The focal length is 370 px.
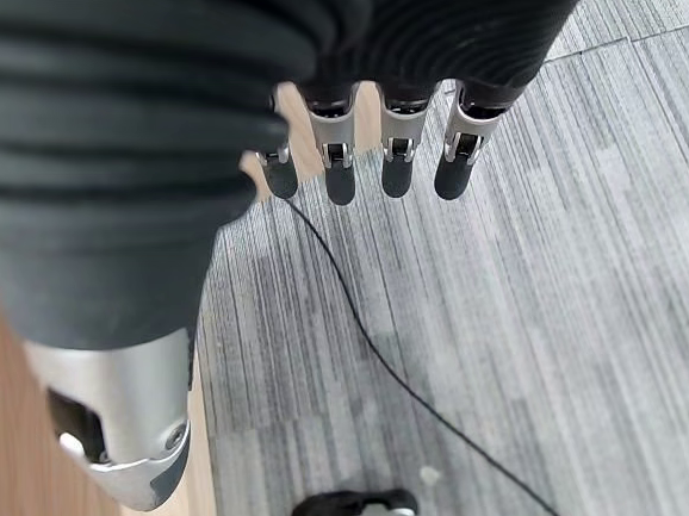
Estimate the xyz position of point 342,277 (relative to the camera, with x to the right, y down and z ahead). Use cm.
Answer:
(-0.4, 3.3, 62.8)

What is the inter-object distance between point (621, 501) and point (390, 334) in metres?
0.367

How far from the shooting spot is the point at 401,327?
0.592 meters

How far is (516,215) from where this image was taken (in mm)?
607

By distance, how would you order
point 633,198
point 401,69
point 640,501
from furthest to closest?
point 633,198 → point 640,501 → point 401,69

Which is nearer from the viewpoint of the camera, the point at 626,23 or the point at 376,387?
the point at 376,387

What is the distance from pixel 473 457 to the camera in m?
0.531

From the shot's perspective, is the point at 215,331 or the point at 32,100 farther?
the point at 215,331

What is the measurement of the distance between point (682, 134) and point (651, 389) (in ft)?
1.257

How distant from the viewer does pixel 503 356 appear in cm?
55.9

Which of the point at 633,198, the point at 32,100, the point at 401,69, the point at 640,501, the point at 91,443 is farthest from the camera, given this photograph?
the point at 633,198

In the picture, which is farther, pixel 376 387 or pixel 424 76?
pixel 376 387

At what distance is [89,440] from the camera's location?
63 millimetres

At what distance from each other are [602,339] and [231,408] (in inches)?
22.50

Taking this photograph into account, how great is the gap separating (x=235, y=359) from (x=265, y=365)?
55mm

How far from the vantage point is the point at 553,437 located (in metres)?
0.522

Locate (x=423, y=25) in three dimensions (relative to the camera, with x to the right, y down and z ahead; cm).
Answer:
(1.5, -4.5, 7.6)

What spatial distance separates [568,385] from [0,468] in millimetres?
871

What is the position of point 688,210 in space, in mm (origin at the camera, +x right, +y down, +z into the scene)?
(496, -68, 566)

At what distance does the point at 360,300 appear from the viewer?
61.3 centimetres

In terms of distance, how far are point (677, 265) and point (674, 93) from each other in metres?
0.274

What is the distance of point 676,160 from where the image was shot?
1.921 feet

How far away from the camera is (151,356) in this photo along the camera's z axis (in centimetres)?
6.0
